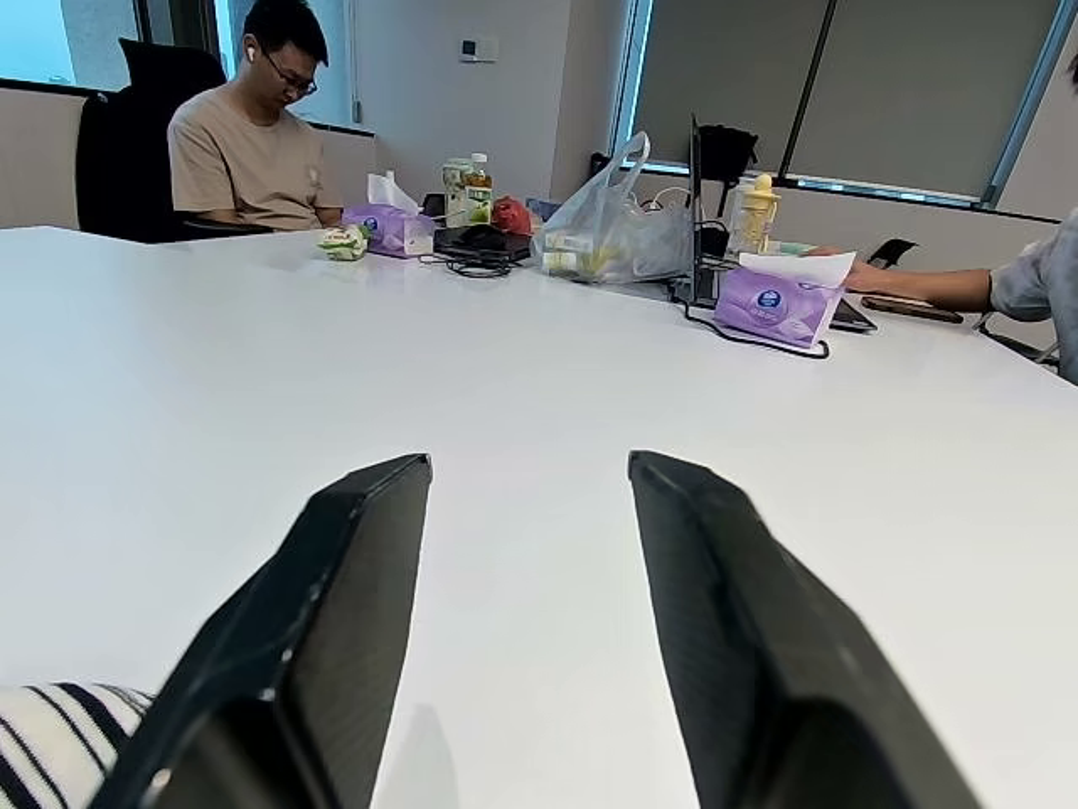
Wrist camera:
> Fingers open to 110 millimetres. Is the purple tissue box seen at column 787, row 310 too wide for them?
No
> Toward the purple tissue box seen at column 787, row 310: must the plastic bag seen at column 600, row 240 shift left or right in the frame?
right
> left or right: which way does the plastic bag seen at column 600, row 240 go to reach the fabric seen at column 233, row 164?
left
